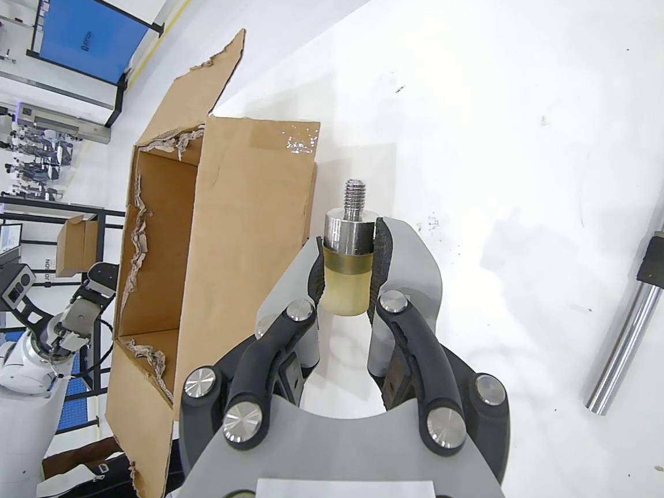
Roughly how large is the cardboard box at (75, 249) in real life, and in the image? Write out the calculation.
Actual size ≈ 23.4 cm
Endpoints: (75, 274), (77, 216)
Apparent size = √((77 - 75)² + (274 - 216)²) = 58 px
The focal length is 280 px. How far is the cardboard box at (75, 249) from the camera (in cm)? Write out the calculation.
Distance from the camera = focal length · actual size / apparent size = 280 · 23.4 / 58 = 113.0 cm
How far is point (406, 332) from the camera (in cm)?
7.6
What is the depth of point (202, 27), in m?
2.224
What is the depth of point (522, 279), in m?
0.237
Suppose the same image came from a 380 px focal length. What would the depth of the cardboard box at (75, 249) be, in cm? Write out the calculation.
Distance from the camera = focal length · actual size / apparent size = 380 · 23.4 / 58 = 153.3 cm
